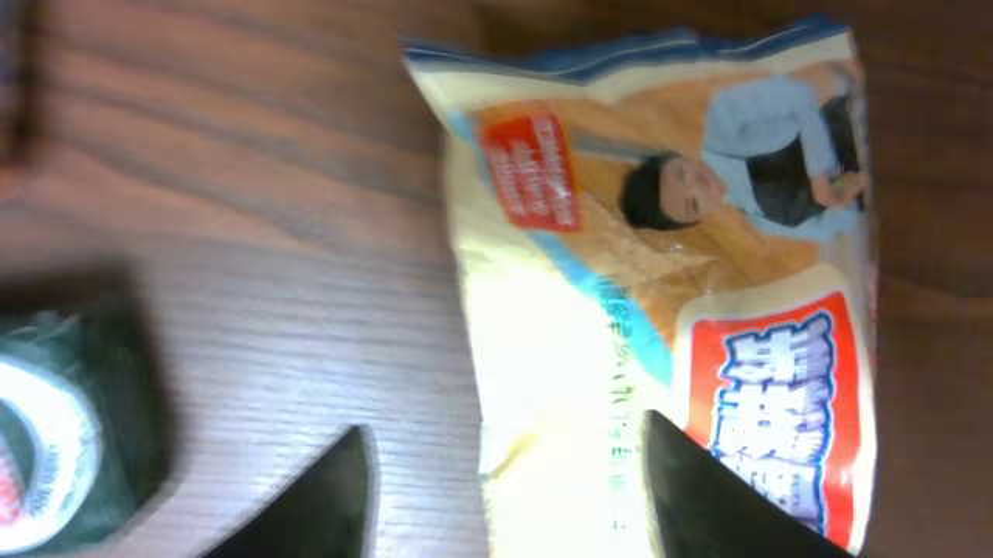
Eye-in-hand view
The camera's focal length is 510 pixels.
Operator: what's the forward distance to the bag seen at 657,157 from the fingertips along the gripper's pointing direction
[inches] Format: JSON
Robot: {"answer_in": 1.8}
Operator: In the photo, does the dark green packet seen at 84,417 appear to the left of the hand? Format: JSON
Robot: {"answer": true}
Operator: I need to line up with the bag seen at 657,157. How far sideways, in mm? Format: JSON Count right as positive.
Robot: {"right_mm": 38}
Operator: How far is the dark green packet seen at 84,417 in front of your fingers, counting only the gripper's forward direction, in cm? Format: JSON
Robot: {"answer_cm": 2.7}
